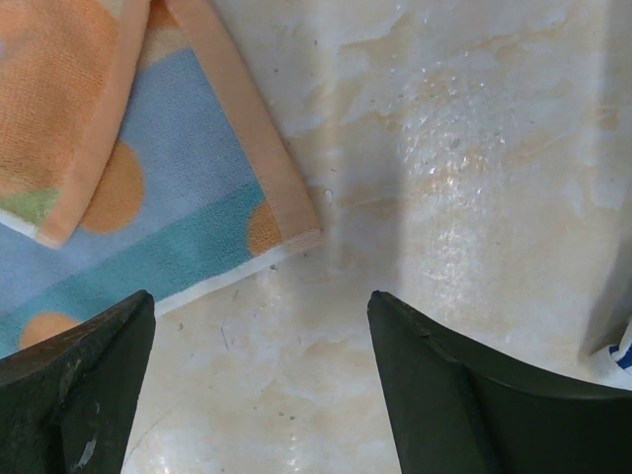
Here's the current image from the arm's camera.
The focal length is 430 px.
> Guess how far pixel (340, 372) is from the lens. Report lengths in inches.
7.8in.
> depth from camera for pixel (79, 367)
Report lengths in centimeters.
8.5cm.
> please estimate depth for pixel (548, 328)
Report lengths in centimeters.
18.5cm.
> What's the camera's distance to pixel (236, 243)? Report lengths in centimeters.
18.2cm.
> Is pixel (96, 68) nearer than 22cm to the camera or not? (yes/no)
Yes.
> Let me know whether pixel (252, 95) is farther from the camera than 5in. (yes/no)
Yes.
